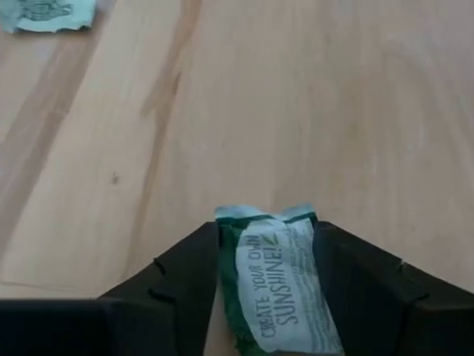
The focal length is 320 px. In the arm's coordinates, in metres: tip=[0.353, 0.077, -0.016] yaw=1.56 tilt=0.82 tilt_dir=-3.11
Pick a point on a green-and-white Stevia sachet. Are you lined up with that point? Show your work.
Green-and-white Stevia sachet: pixel (275, 282)
Spot straight below the gripper: (266, 234)
Offset right in the picture ≈ 0.001 m
Offset up in the picture ≈ -0.017 m
Picture right, in the arm's axes = (cos(yaw), sin(yaw)) = (cos(1.56), sin(1.56)) = (0.011, 1.000)
Picture up, in the arm's axes = (-sin(yaw), cos(yaw)) = (-1.000, 0.011)
Move = offset right × picture right + offset up × picture up = 0.001 × (0.011, 1.000) + (-0.017) × (-1.000, 0.011) = (0.017, 0.001) m
Target = tip + move = (0.353, 0.077) + (0.017, 0.001) = (0.370, 0.078) m
Distance to move = √(0.017² + 0.001²) = 0.017 m
Lined up (within 0.02 m)? 0.017 < 0.02, so yes
